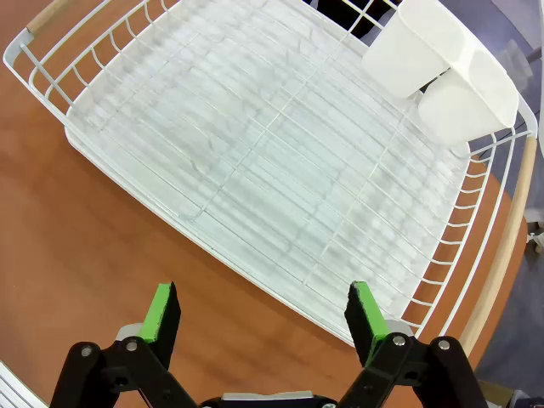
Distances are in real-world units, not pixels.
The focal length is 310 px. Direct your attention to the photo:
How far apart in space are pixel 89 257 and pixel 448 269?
41.6 cm

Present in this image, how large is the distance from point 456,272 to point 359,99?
0.251m

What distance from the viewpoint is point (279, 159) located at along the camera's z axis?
0.315 metres

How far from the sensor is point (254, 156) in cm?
31.2

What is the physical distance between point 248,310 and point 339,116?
233mm

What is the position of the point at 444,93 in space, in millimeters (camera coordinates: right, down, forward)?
(184, -124, 278)

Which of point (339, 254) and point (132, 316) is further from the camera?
point (339, 254)

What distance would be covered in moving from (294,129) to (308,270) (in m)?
0.150

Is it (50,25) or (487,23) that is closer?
(50,25)

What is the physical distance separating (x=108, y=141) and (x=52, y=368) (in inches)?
10.40

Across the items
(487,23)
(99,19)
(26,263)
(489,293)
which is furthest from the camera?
(487,23)

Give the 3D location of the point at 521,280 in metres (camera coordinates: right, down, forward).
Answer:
(1.330, 0.376, 1.226)

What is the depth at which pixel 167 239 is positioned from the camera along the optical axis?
291mm

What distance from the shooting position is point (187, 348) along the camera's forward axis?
28.1cm

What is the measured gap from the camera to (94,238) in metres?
0.277

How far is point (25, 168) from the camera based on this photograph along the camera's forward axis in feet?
0.881

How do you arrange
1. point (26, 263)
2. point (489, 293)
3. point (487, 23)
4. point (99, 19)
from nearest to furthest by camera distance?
1. point (489, 293)
2. point (26, 263)
3. point (99, 19)
4. point (487, 23)

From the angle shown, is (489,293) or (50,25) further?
(50,25)

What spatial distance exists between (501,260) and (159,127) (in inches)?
13.63

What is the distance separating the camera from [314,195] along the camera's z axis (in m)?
0.317

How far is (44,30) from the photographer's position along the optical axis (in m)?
0.288

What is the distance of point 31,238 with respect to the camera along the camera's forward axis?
262 mm

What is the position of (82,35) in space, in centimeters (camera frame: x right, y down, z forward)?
(-24.7, -22.6, 29.7)
